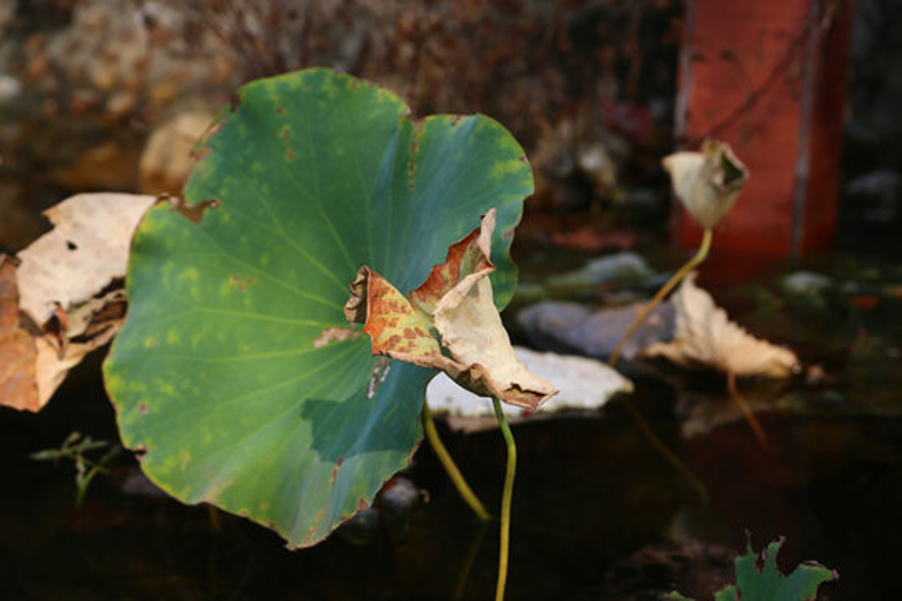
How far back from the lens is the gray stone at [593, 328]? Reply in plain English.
Its depth is about 1.43 m.
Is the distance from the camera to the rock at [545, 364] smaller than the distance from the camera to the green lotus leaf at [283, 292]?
No
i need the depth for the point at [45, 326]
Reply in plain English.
0.98 m or so.
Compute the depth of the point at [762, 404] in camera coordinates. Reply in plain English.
The point at [762, 404] sits about 1.23 m away.
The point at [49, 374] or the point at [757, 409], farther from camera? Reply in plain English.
The point at [757, 409] is farther.
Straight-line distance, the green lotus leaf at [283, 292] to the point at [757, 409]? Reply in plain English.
Somewhere around 0.50 m.
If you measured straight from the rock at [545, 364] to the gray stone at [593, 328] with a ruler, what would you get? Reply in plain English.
About 0.20 m.
